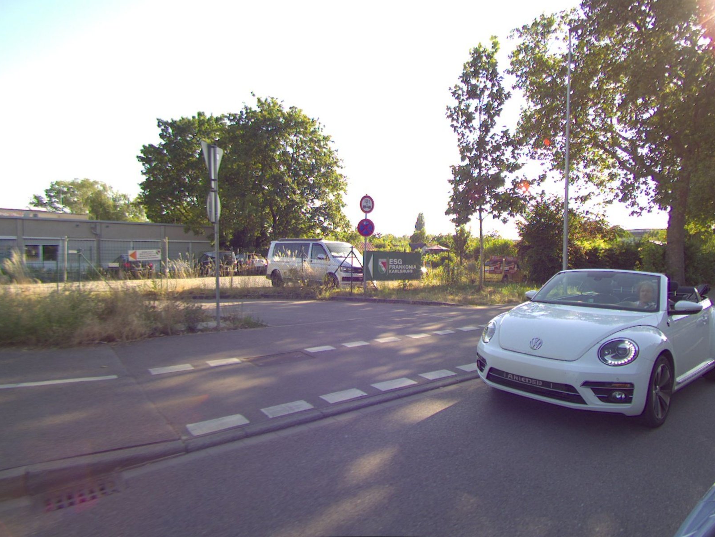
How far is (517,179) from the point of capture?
15078mm

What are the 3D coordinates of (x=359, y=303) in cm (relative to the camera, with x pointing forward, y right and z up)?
(1280, 7, -96)

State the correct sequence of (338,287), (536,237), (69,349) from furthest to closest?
(536,237) > (338,287) > (69,349)

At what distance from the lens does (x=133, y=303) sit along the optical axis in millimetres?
7525

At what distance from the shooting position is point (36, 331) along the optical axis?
6310 mm

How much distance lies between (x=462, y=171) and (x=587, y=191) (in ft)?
41.7

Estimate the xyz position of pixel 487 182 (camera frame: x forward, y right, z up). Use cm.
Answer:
(1452, 432, 273)

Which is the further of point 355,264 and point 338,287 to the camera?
point 355,264

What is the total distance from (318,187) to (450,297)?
28.0 meters

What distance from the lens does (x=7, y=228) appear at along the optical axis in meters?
31.7

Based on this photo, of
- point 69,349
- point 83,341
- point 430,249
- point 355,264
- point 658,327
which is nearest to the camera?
point 658,327

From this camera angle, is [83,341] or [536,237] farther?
[536,237]

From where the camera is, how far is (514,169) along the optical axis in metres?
15.3

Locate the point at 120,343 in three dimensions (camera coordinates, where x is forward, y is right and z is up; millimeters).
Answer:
(6717, -3501, -1075)

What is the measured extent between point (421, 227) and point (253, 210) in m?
45.1

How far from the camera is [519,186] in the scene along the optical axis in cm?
1529

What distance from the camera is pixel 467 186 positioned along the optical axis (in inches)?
622

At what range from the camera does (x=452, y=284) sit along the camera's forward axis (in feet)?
57.1

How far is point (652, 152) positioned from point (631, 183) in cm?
175

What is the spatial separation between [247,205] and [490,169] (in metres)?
24.3

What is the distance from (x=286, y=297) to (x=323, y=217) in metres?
25.5

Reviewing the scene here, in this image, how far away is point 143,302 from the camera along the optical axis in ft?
28.9

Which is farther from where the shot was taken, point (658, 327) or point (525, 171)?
point (525, 171)
